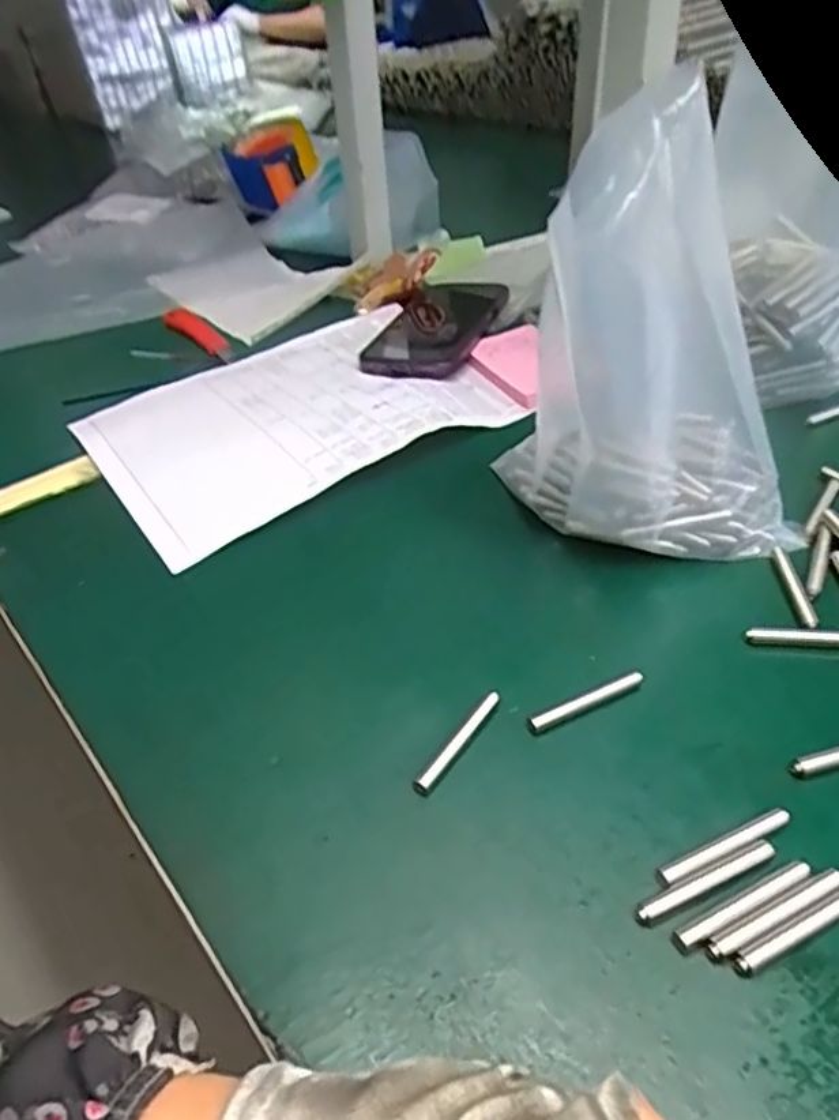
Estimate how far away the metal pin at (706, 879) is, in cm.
28.5
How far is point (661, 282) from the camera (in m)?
0.346
